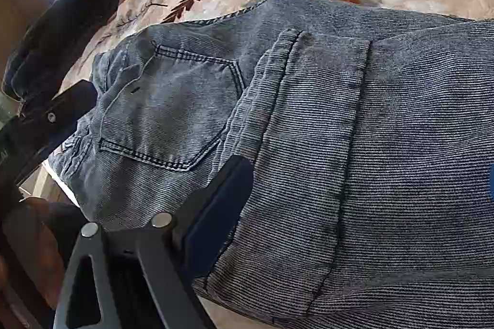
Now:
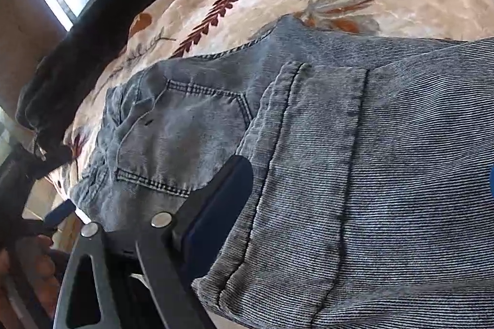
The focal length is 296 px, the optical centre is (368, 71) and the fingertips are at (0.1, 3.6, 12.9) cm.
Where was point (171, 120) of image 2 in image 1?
[158, 88]
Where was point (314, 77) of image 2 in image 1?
[314, 46]
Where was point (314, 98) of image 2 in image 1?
[313, 68]
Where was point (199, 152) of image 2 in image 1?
[187, 122]
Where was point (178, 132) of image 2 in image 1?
[166, 100]
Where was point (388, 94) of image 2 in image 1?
[393, 67]
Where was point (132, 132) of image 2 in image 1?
[117, 100]
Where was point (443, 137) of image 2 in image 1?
[451, 116]
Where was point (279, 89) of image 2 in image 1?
[275, 57]
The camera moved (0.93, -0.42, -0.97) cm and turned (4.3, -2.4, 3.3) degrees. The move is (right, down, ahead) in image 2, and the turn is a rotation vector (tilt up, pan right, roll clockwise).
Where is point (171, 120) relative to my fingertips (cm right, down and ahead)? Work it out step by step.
In image 1: (158, 88)
Lens distortion: too large to triangulate
Estimated depth ≈ 21.3 cm
Right of the camera ≈ -17.2 cm
Down from the camera ≈ 4.2 cm
Offset = (right, down, depth) - fingertips = (-17.2, 4.2, 21.3) - (0.1, 3.6, 12.9) = (-17.3, 0.6, 8.4) cm
Between the fingers? no
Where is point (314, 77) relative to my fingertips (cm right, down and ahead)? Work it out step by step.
In image 1: (314, 46)
Lens distortion: small
Without the rotation = (314, 46) rotated by (-4.3, 2.4, -3.3) degrees = (326, 71)
Shift in x = 326 - 314 = 12 px
Pixels from centre = 326 - 368 = -42 px
Depth = (focal length · move right - pixels from centre · move ahead) / shift = (296 · 0.93 - (-42) · (-0.97)) / 12 = (275.28 - 40.74) / 12 = 234.54 / 12 = 19.5 cm
Right of the camera = (x - centre x) · depth / focal length = (314 - 368) · 19.5 / 296 = -3.6 cm
Down from the camera = (y - centre y) · depth / focal length = (77 - 71) · 19.5 / 296 = 0.4 cm
Offset = (right, down, depth) - fingertips = (-3.6, 0.4, 19.5) - (0.1, 3.6, 12.9) = (-3.7, -3.2, 6.6) cm
Between the fingers? no
